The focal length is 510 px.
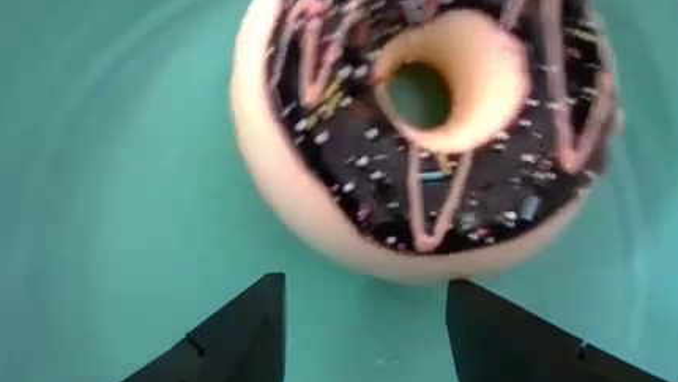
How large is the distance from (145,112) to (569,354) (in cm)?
9.8

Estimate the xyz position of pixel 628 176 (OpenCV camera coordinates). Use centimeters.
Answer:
(7.3, -0.4, 12.9)

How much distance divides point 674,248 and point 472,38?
0.080 m

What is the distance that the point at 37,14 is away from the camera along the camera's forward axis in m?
0.108

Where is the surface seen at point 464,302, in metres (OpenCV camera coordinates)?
(0.023, 0.021, 0.096)

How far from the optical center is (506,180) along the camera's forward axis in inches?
3.58

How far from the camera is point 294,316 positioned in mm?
118

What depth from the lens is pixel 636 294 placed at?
0.127 m

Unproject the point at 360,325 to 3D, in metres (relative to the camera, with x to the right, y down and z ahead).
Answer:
(0.005, 0.032, 0.120)

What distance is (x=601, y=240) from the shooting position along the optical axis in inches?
5.01

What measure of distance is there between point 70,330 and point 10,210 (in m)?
0.029

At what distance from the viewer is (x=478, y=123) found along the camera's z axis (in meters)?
0.095

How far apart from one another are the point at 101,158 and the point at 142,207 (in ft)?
0.047

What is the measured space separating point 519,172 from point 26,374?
4.30 inches

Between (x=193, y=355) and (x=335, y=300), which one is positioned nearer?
(x=193, y=355)

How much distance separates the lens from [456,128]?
3.79 inches

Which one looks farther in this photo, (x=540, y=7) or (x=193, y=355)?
(x=540, y=7)

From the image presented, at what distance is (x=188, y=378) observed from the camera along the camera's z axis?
63mm

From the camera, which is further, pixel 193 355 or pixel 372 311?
pixel 372 311

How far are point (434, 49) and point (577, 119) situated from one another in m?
0.029

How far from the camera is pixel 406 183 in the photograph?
3.49 inches
